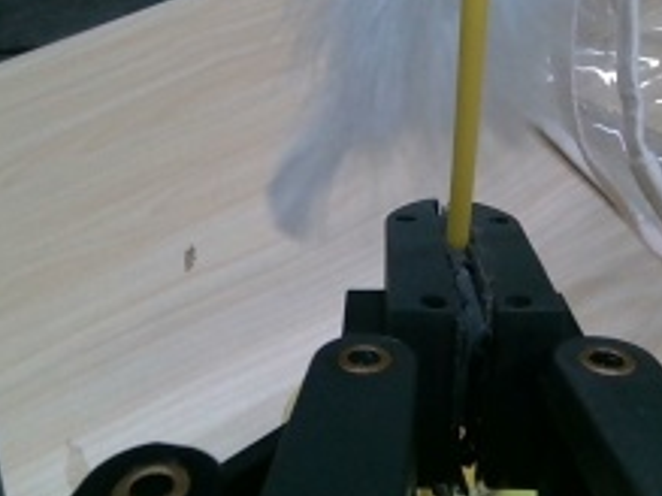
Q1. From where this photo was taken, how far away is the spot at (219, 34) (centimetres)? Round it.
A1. ~45 cm.

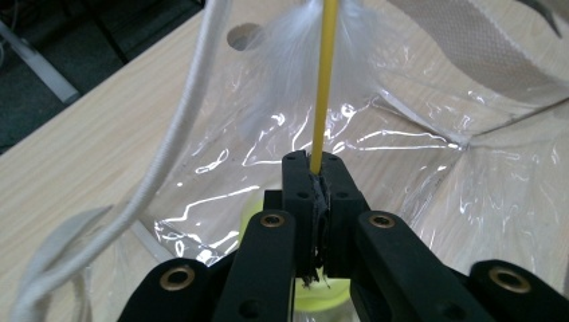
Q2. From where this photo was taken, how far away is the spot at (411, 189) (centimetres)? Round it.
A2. ~25 cm.

